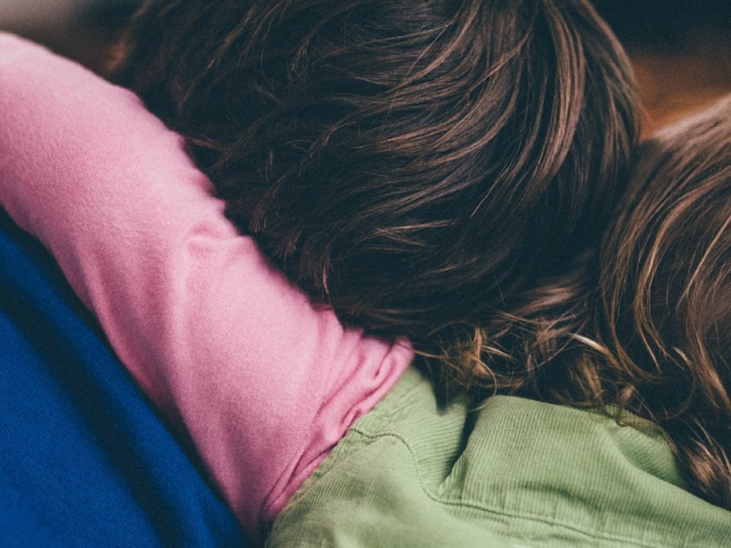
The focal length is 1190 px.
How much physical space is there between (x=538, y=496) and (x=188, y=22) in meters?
0.31

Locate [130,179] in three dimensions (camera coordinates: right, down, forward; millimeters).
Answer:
(-108, -44, 536)

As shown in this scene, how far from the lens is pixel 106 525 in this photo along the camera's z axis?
1.64 ft

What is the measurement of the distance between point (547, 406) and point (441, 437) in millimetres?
49

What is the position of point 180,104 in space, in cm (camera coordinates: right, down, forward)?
(-10, -9, 62)

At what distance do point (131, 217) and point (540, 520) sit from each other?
0.72ft

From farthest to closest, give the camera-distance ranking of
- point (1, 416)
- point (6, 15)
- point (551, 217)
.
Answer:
point (6, 15)
point (551, 217)
point (1, 416)

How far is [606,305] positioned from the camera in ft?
1.88

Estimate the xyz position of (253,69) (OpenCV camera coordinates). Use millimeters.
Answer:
(-57, -103, 595)

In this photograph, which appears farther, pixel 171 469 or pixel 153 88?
pixel 153 88

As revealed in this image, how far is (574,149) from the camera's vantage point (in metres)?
0.61

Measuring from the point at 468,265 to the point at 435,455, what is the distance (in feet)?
0.34

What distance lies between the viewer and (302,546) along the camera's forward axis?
0.50 m

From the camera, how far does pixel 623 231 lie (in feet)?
1.93

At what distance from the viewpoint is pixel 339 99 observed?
57 centimetres

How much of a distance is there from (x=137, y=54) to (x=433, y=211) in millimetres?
205

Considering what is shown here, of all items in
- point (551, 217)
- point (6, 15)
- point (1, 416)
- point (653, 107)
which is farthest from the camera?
point (6, 15)

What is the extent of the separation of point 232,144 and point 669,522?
0.88ft

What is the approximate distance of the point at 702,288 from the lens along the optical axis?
543 mm

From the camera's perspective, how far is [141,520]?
51 cm

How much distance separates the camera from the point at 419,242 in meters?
0.58

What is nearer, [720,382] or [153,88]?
[720,382]
